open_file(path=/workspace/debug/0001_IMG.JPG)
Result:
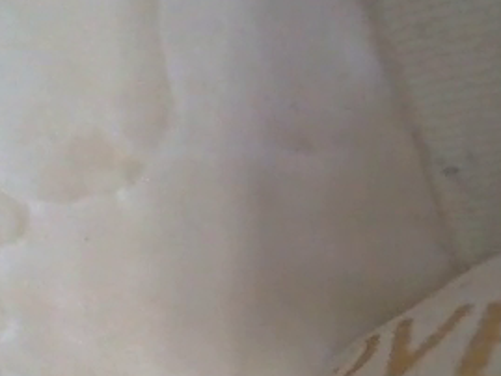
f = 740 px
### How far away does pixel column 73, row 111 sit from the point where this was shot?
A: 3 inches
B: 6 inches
A

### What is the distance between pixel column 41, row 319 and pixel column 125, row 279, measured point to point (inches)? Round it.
1 inch

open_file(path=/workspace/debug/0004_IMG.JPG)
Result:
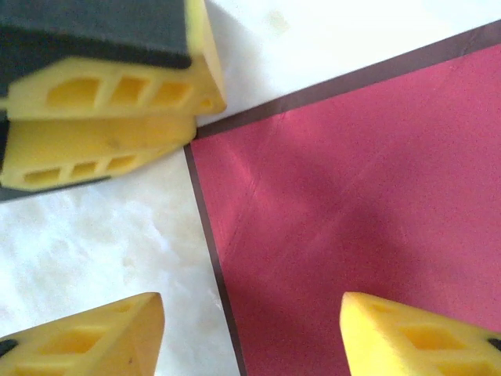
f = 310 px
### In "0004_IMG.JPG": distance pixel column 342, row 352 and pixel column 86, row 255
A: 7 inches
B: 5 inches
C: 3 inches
B

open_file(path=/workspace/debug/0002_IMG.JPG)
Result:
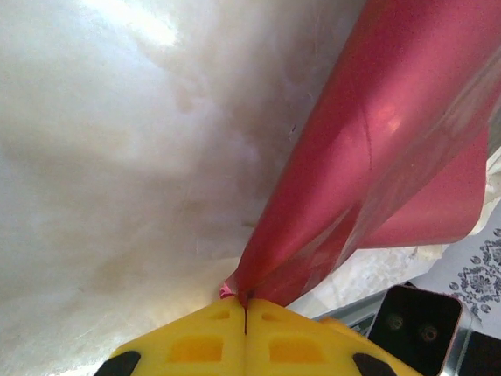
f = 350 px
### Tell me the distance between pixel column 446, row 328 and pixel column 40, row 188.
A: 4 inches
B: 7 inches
B

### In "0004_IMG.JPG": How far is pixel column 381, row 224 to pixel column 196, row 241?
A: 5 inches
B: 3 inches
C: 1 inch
B

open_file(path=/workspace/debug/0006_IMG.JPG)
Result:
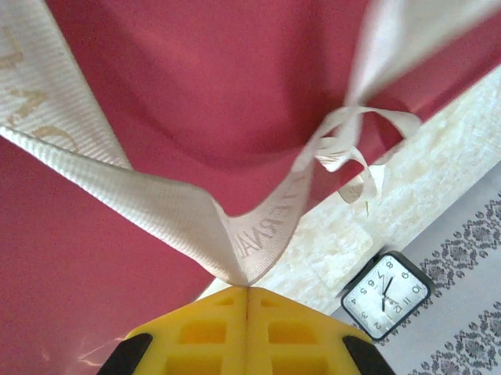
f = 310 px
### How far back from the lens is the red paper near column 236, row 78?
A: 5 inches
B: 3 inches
A

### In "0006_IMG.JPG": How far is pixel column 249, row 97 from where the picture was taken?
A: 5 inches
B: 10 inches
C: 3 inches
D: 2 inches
A

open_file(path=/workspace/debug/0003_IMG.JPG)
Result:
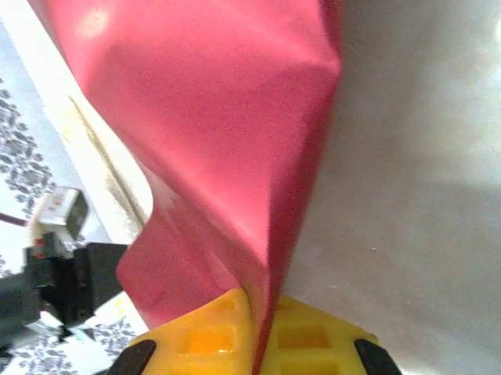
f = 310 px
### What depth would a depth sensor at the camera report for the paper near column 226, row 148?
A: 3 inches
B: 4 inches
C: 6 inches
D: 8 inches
B

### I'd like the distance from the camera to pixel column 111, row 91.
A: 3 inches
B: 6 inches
B

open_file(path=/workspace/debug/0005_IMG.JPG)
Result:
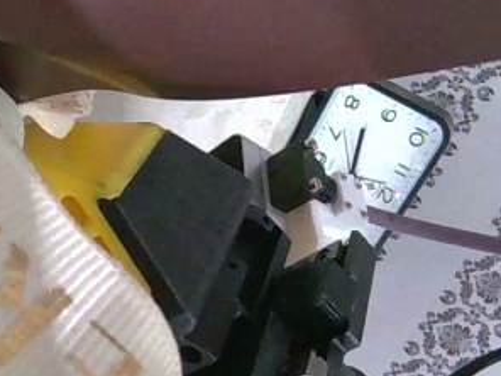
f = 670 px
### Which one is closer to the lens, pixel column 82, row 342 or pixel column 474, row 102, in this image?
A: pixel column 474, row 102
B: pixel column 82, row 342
B

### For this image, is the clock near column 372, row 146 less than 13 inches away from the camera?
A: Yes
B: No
B

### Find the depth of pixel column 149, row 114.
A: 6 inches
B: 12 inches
B

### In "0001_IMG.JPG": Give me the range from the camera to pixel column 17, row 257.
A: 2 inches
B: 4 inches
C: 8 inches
B

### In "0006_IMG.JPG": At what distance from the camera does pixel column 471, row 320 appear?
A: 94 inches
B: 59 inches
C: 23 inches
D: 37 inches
C

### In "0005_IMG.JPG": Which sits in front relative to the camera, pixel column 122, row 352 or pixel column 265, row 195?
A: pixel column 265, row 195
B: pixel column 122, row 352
B

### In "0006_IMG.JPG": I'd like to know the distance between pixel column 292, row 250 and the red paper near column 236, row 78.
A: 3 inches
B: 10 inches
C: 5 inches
B

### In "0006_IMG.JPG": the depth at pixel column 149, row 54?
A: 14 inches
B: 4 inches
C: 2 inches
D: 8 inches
B

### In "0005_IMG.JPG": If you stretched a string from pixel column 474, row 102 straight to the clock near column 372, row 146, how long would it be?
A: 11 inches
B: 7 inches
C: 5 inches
B

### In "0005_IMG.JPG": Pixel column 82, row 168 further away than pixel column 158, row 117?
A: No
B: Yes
A

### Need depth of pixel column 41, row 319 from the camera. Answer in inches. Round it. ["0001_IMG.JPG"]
5 inches

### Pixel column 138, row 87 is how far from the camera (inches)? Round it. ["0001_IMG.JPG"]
3 inches

